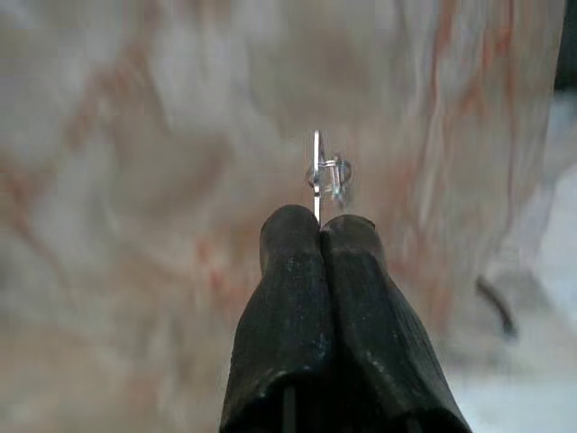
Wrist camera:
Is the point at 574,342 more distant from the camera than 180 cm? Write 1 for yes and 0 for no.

0

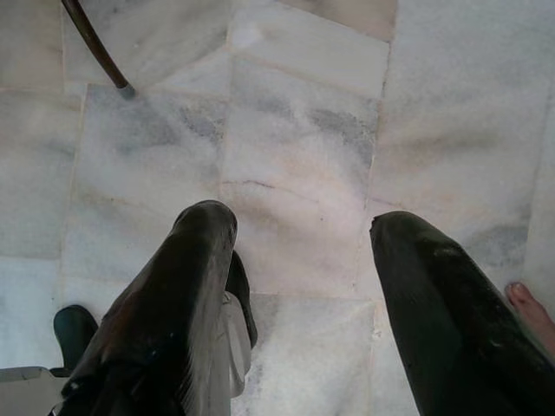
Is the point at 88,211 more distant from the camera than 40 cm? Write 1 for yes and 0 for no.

1

